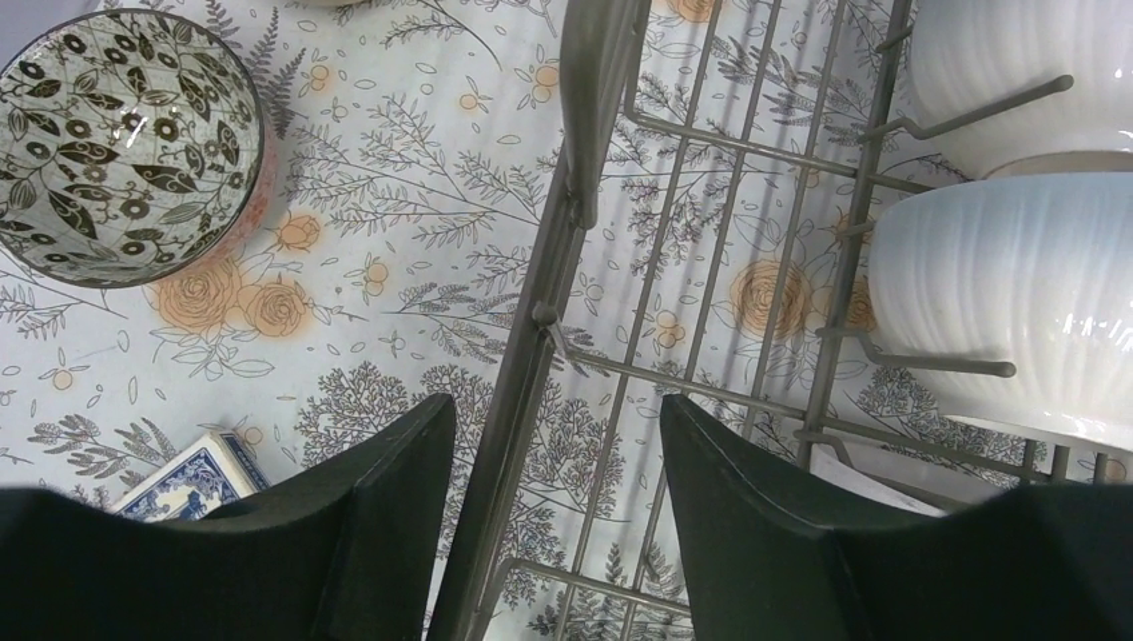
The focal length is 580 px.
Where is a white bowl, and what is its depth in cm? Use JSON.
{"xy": [1001, 254], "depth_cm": 15.2}
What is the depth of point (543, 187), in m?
0.285
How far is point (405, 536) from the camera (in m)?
0.103
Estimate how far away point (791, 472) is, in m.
0.092
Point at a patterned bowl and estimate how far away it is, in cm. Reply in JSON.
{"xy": [139, 154], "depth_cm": 27.3}
